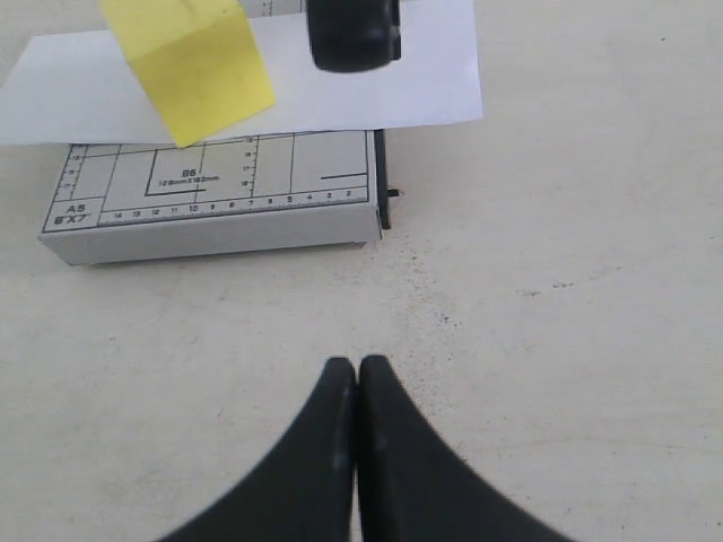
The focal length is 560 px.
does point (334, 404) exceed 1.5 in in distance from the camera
Yep.
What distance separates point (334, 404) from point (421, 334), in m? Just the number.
0.182
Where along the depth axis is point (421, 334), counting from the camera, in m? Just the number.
0.271
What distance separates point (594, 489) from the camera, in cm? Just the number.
22.4
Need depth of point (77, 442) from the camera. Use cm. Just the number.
26.8
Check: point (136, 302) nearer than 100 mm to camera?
Nope.
